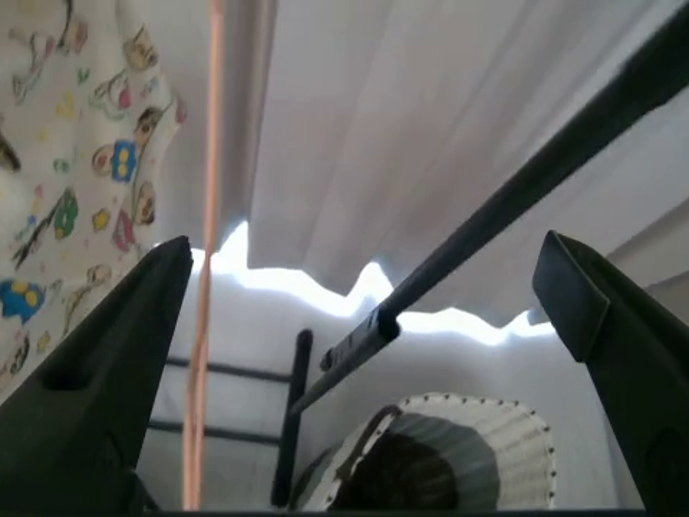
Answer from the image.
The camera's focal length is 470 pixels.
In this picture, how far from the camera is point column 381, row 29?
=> roughly 705 millimetres
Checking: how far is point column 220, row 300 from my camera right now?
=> roughly 1199 millimetres
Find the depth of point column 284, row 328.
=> roughly 1219 millimetres
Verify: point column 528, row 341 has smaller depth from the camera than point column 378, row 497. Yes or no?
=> no
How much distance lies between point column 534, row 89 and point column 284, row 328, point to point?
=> roughly 801 millimetres
